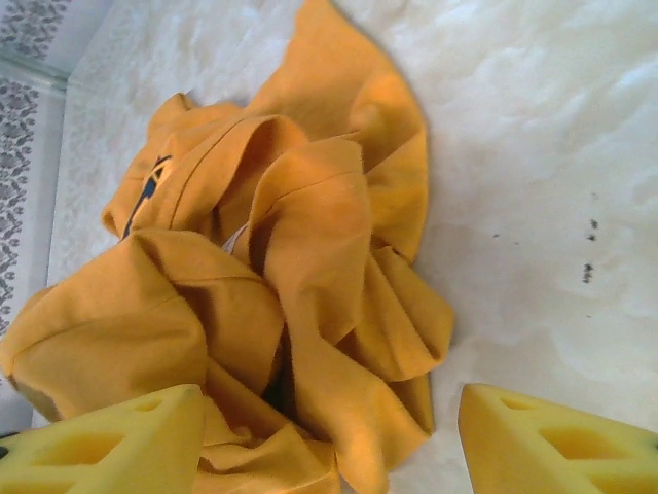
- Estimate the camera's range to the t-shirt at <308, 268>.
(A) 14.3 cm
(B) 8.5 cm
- A
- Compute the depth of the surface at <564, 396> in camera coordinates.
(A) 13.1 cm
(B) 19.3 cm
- A
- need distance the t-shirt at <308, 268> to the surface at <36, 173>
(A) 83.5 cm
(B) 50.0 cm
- A
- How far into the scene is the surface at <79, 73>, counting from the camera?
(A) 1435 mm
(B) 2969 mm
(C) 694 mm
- C
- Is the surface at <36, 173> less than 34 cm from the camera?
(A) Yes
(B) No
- B
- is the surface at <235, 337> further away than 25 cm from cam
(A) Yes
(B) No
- B
